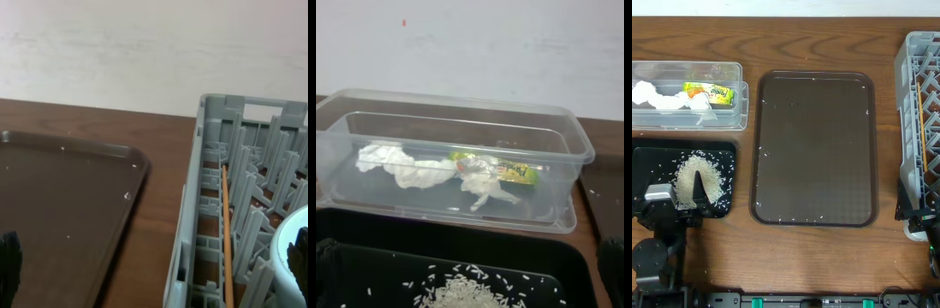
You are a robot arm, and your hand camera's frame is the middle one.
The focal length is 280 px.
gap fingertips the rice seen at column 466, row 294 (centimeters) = 18.2
